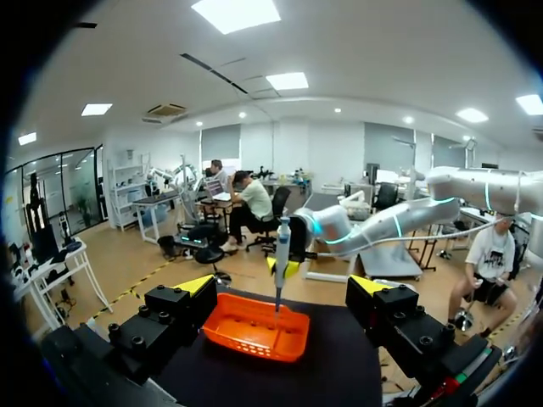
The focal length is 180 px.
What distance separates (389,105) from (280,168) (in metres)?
3.371

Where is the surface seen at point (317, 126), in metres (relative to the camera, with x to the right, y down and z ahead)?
(1.077, -2.406, 4.613)

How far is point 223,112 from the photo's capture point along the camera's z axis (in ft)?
12.233

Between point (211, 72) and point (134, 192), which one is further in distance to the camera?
point (134, 192)

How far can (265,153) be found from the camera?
518.6 centimetres

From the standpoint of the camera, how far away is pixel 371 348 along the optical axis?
359 mm

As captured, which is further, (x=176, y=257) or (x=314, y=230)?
(x=176, y=257)

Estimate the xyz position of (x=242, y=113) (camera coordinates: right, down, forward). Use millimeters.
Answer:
(-936, -2474, 3964)

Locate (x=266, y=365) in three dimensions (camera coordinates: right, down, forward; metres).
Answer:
(-0.033, 0.402, 0.344)

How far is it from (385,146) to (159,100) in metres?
5.664

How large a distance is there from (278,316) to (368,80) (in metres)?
3.143

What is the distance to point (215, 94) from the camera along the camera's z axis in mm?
2719

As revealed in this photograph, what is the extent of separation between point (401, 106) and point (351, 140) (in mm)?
2030

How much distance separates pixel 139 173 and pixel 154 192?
741mm

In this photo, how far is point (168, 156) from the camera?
14.922 ft

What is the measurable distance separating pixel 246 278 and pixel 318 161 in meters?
3.965

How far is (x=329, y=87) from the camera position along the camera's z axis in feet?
8.381

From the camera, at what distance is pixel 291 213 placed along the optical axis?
3.902 m

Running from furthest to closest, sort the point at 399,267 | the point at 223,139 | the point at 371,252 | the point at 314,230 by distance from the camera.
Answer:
the point at 223,139 > the point at 371,252 > the point at 399,267 > the point at 314,230

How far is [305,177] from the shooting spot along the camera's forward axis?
12.924 feet

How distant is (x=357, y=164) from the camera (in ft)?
15.281

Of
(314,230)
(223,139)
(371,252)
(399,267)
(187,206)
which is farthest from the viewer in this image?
(223,139)
